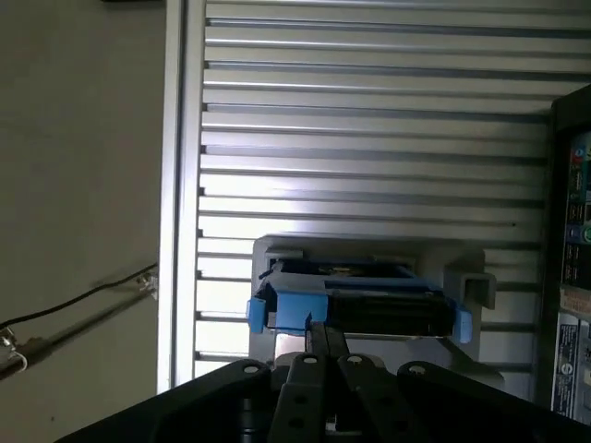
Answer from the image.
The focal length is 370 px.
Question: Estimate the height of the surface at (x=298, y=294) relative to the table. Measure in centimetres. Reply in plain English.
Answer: Measured up from the table, the surface at (x=298, y=294) is at 15.6 cm.

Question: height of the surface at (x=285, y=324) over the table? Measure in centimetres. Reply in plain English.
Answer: The surface at (x=285, y=324) is 15.7 cm above the table.

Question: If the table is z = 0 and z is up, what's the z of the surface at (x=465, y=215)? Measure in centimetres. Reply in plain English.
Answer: The surface at (x=465, y=215) is 0.0 cm above the table.

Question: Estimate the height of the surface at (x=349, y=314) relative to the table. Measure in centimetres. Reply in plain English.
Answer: Relative to the table, the height of the surface at (x=349, y=314) is 15.4 cm.

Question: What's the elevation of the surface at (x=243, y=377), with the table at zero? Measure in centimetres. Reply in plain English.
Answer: Measured up from the table, the surface at (x=243, y=377) is at 24.8 cm.

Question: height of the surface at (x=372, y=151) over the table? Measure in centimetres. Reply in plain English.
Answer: Relative to the table, the height of the surface at (x=372, y=151) is 0.0 cm.

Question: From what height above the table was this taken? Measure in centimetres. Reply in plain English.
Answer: The camera is 34.4 cm above the table.

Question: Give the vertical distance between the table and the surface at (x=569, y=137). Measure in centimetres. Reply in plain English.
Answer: Measured up from the table, the surface at (x=569, y=137) is at 2.3 cm.

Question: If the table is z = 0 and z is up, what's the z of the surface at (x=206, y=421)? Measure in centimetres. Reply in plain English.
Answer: The surface at (x=206, y=421) is 25.8 cm above the table.

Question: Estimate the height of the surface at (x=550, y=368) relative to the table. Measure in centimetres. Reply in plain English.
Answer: Measured up from the table, the surface at (x=550, y=368) is at 1.9 cm.

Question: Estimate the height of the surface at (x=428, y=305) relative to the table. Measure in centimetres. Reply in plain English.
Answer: Relative to the table, the height of the surface at (x=428, y=305) is 15.1 cm.

